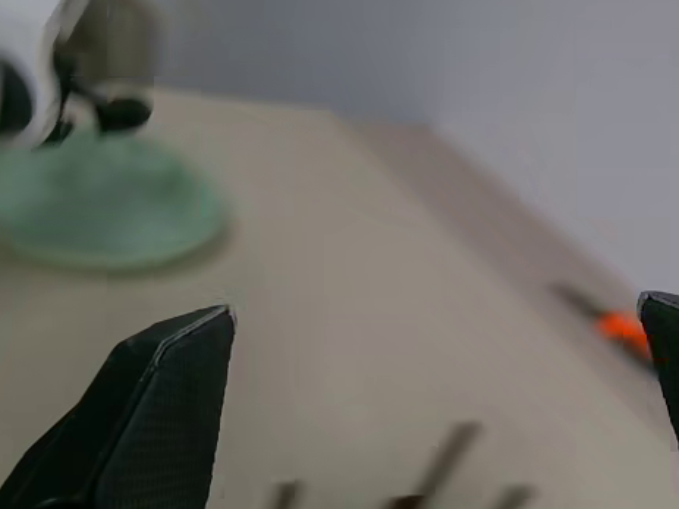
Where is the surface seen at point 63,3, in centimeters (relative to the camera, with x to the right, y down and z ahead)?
(-13.4, -12.2, 29.8)

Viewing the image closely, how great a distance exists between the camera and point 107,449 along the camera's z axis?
62 millimetres

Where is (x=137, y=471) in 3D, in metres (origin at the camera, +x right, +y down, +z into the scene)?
(-0.023, 0.025, 0.065)

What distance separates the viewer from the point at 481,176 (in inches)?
31.56

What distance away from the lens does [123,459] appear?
0.063m

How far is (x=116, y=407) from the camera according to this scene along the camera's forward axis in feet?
0.218

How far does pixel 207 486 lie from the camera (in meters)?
0.087

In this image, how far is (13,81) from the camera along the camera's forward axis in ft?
0.976

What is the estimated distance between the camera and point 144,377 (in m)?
0.070

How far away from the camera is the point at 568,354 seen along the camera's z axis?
0.508 metres

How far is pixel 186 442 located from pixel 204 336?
0.016m

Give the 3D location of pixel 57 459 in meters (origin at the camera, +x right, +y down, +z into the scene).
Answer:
(-0.029, 0.021, 0.061)

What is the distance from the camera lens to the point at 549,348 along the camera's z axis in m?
0.505
